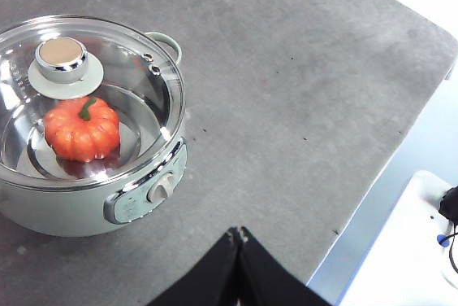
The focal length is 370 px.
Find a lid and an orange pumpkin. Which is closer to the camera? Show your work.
Lid: at (39, 63), depth: about 35.3 cm
Orange pumpkin: at (80, 127), depth: about 39.4 cm
Comparison: 35.3 < 39.4
Closer to the camera: lid
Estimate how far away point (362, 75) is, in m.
0.711
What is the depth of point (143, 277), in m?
0.452
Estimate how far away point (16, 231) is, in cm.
45.9
